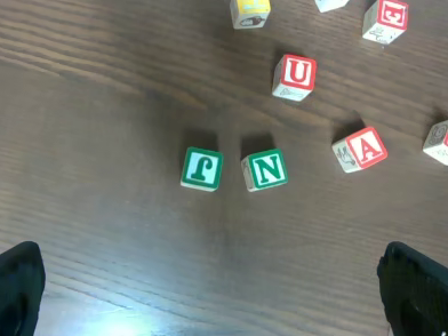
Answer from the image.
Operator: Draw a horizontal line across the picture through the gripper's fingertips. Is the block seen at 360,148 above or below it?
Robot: above
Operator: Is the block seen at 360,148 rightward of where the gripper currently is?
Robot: yep
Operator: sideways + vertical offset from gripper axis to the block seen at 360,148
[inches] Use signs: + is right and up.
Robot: 5.2, -3.2
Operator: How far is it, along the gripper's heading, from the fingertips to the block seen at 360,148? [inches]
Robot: 8.4
